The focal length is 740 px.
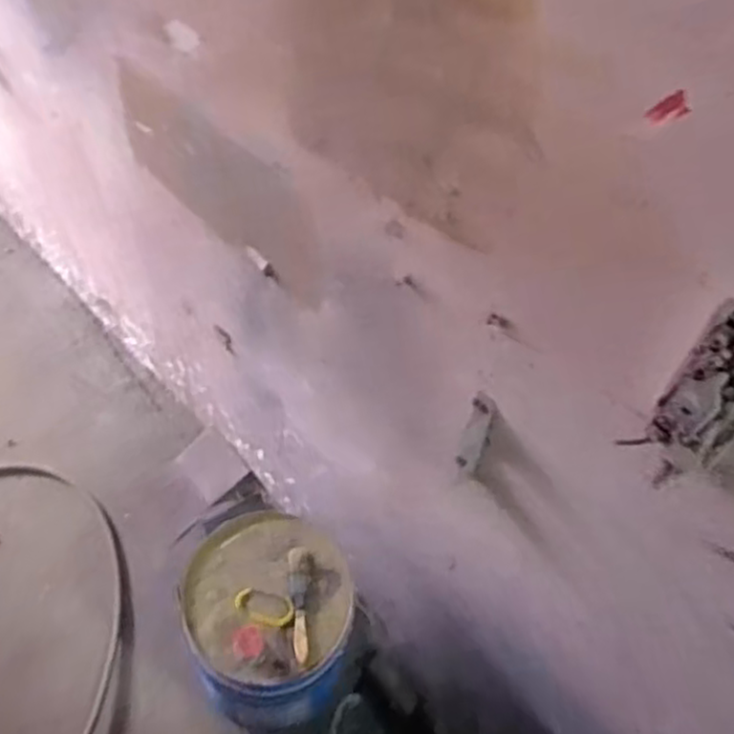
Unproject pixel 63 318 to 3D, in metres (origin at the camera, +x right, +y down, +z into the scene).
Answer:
(-0.818, -0.130, 1.942)

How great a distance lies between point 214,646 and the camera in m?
1.138

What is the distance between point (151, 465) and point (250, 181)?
95.1 cm

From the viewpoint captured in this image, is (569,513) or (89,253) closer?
(569,513)

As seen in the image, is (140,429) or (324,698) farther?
(140,429)

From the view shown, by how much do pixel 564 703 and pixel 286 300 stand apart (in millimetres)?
744

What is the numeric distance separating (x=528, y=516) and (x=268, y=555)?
486 mm

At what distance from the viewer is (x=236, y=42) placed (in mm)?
793

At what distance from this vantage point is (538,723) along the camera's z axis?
1.306 m

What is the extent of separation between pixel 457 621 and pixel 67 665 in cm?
75.3

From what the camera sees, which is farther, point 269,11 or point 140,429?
point 140,429

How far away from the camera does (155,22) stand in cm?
90.3

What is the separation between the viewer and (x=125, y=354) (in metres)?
1.883

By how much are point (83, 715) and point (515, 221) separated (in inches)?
49.47

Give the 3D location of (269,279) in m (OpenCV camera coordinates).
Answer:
(-0.144, -0.130, 1.085)

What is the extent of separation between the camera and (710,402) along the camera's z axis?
1.725 ft

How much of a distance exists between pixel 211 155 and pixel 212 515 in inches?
35.59

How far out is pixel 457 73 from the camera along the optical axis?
1.974 ft

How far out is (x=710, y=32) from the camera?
0.456m

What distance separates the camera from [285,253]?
100.9 cm

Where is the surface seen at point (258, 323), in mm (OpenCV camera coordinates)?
(-179, -72, 1210)

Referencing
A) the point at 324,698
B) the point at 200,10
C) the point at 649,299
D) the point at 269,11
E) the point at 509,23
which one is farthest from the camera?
the point at 324,698

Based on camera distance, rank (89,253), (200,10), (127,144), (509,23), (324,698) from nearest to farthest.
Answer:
(509,23), (200,10), (127,144), (324,698), (89,253)
